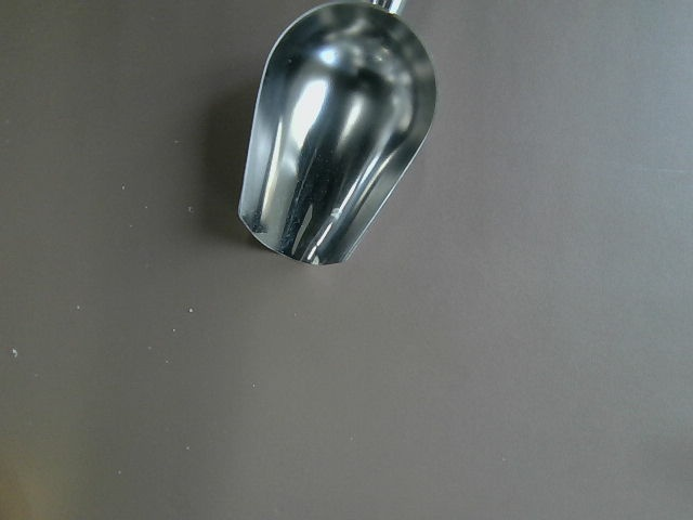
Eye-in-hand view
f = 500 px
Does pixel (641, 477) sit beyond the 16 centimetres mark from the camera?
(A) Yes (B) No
A

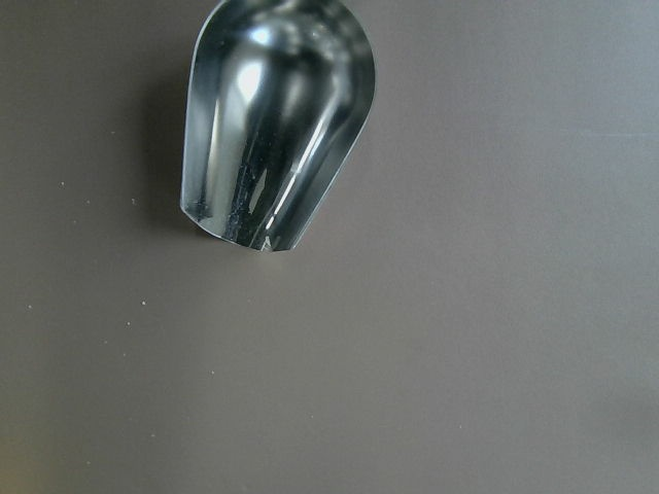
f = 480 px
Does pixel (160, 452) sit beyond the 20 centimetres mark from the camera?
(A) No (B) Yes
B

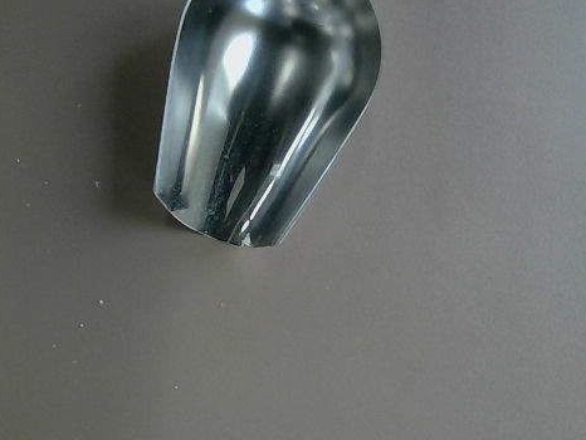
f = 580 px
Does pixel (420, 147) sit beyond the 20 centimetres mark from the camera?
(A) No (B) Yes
B

